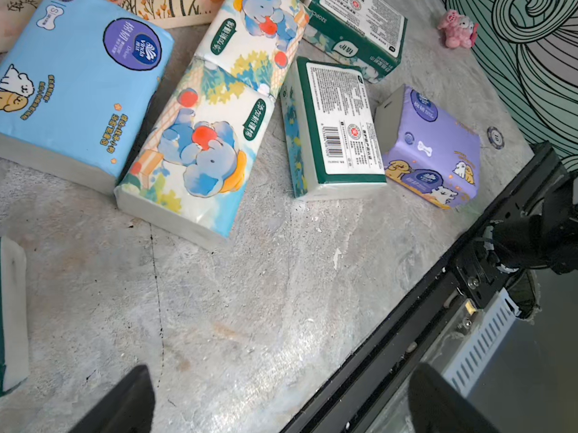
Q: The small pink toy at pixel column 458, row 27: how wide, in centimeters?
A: 7.0
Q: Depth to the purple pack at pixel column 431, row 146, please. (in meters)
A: 0.394
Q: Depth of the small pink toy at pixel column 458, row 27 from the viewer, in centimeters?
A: 56.5
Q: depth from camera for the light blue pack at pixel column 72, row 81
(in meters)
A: 0.245
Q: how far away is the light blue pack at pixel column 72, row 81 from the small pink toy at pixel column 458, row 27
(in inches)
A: 23.7
